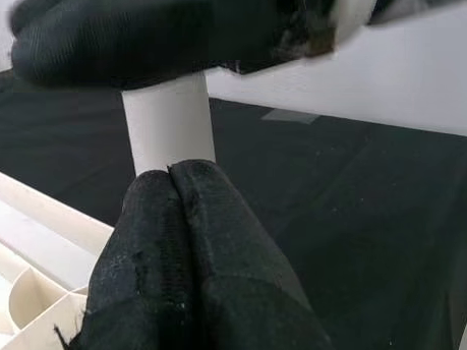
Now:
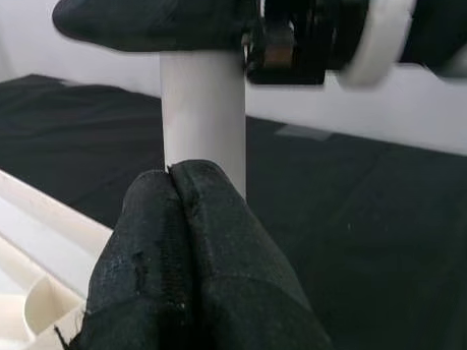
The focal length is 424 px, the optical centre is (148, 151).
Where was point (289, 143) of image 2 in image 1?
[275, 128]
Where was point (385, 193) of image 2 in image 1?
[370, 174]
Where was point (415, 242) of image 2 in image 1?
[399, 222]
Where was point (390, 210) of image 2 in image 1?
[374, 190]
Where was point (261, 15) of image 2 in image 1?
moved
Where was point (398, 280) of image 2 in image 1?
[382, 260]
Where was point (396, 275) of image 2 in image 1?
[380, 255]
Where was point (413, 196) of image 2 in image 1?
[397, 176]
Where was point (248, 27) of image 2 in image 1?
moved
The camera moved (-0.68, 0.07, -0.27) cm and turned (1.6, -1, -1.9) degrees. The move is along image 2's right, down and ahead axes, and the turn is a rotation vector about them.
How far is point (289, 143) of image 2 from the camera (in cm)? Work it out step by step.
Match in image 1: (275, 128)
Lens distortion: small
Without the rotation = (275, 128) rotated by (-1.6, 1, 1.9) degrees = (283, 144)
Parallax in x = 283 - 289 = -6 px, too small to triangulate
Depth: about 48.0 cm
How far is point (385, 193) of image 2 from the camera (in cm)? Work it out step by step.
Match in image 1: (370, 174)
Lens distortion: small
Without the rotation = (370, 174) rotated by (-1.6, 1, 1.9) degrees = (379, 194)
Parallax in x = 379 - 385 = -6 px, too small to triangulate
Depth: about 37.1 cm
